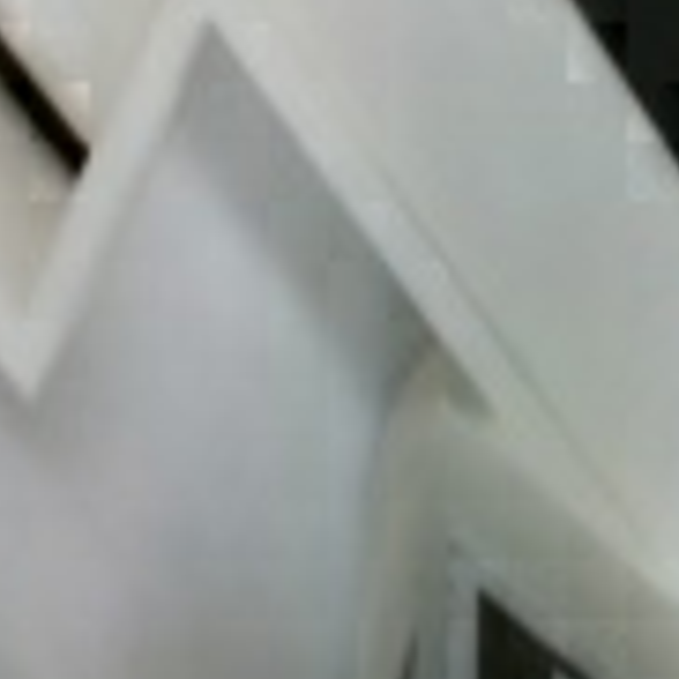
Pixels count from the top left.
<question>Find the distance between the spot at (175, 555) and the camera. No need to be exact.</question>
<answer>Approximately 16 centimeters.</answer>
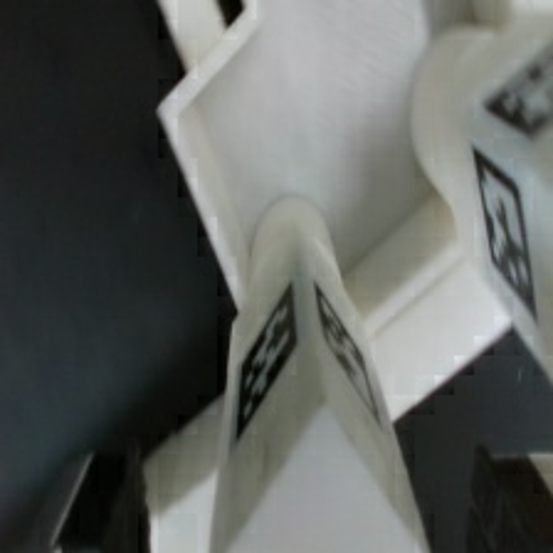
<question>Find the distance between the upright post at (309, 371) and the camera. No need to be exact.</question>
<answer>Approximately 8 centimeters.</answer>
